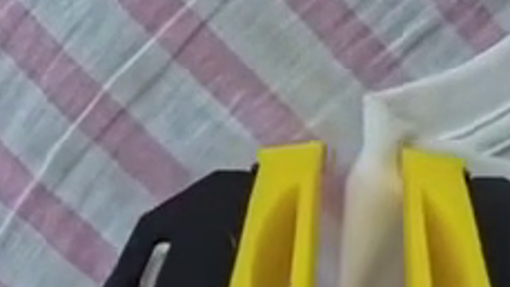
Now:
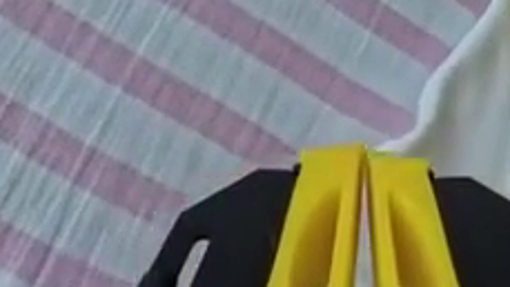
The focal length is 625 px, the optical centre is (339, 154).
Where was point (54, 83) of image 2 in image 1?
out of view
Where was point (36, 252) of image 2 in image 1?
out of view
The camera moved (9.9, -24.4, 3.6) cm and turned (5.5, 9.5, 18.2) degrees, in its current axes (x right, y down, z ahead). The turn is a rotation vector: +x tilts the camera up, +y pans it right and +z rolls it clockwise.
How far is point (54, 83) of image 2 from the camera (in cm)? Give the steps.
Match in image 1: out of view, so can't triangulate
Depth by eye ≈ 24.9 cm
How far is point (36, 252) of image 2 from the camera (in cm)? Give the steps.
Match in image 1: out of view, so can't triangulate
Depth by eye ≈ 23.9 cm
